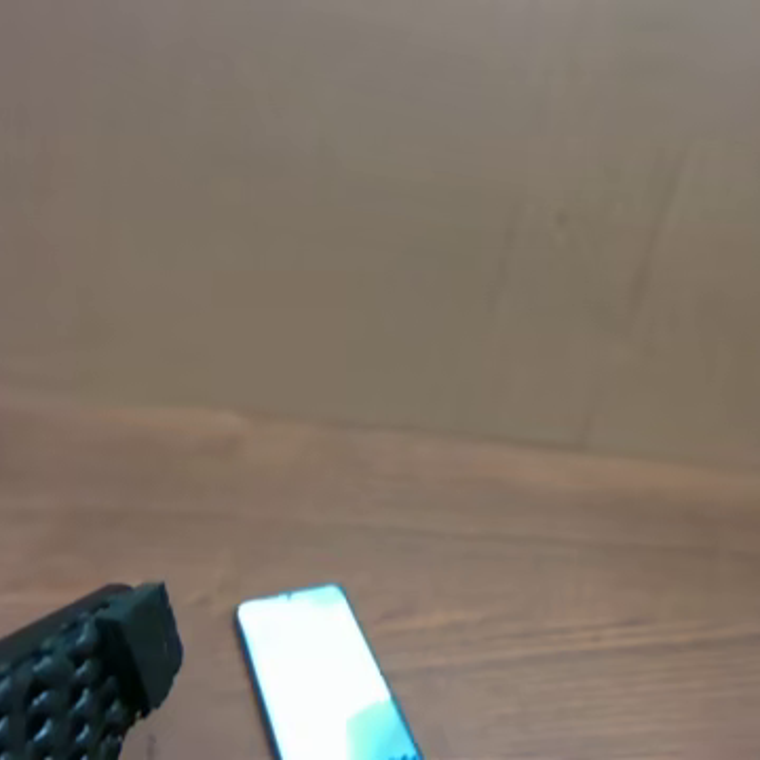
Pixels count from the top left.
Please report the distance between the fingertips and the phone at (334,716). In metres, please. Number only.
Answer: 0.355
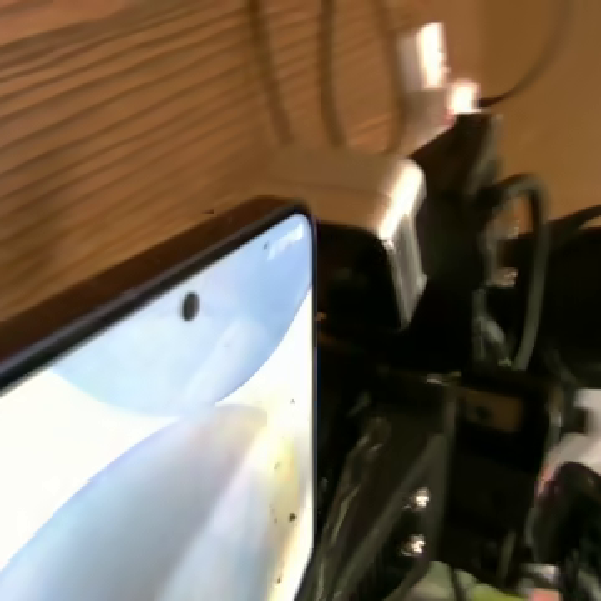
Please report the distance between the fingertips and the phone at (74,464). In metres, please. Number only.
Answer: 0.046
